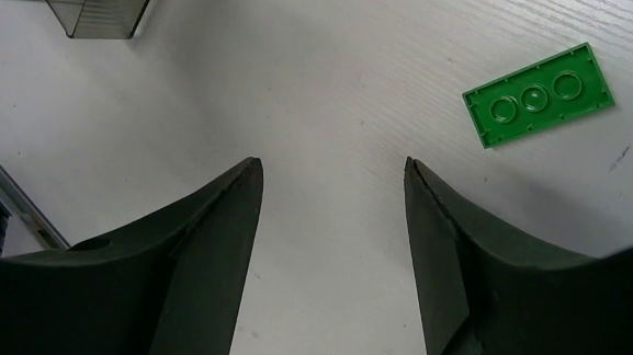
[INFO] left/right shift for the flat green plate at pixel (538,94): 3.9 in right.
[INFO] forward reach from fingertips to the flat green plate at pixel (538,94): 2.5 in.
